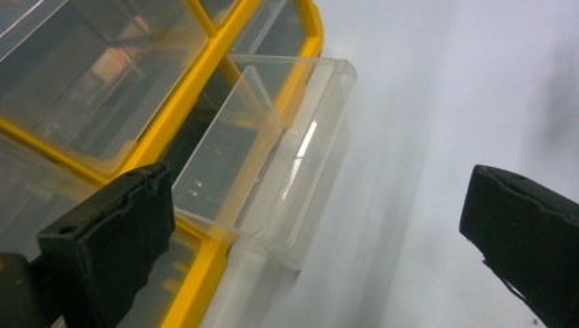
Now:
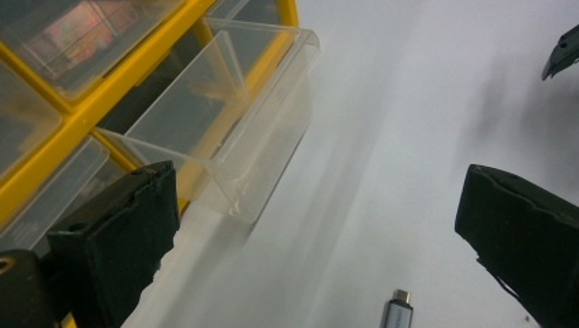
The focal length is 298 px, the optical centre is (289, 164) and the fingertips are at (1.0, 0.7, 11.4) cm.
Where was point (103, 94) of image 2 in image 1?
[139, 159]
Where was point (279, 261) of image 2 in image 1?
[332, 304]
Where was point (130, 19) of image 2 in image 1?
[156, 65]
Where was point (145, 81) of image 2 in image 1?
[179, 130]
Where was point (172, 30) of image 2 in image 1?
[199, 75]
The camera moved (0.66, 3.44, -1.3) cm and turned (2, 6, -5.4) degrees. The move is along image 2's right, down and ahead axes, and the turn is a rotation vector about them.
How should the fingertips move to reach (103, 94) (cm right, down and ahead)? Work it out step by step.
In image 1: (139, 159)
Lens distortion: small
With the camera's turn undone = (139, 159) rotated by (-2, -6, 5.4) degrees = (98, 153)
Shift in y = 153 − 94 = 59 px
Pixels from centre = 153 − 164 = -11 px
Depth = (focal length × move down − pixels from centre × move ahead) / shift = (298 × 3.44 − (-11) × (-1.3)) / 59 = (1025.12 − 14.3) / 59 = 1010.82 / 59 = 17.1 cm
Right of the camera ≈ -10.9 cm
Down from the camera ≈ -4.1 cm
Offset = (right, down, depth) − fingertips = (-10.9, -4.1, 17.1) − (1.0, 0.7, 11.4) = (-11.9, -4.8, 5.7) cm
If I closed now, would that point be between the fingertips? no
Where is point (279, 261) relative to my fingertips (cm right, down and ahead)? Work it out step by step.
In image 1: (332, 304)
Lens distortion: small
With the camera's turn undone = (332, 304) rotated by (-2, -6, 5.4) degrees = (287, 318)
Shift in y = 318 − 261 = 57 px
Pixels from centre = 318 − 164 = 154 px
Depth = (focal length × move down − pixels from centre × move ahead) / shift = (298 × 3.44 − 154 × (-1.3)) / 57 = (1025.12 − (-200.2)) / 57 = 1225.32 / 57 = 21.5 cm
Right of the camera = (x − centre x) × depth / focal length = (279 − 289) × 21.5 / 298 = -0.7 cm
Down from the camera = (y − centre y) × depth / focal length = (261 − 164) × 21.5 / 298 = 7.0 cm
Offset = (right, down, depth) − fingertips = (-0.7, 7.0, 21.5) − (1.0, 0.7, 11.4) = (-1.7, 6.3, 10.1) cm
If I closed now, would that point be between the fingertips? no
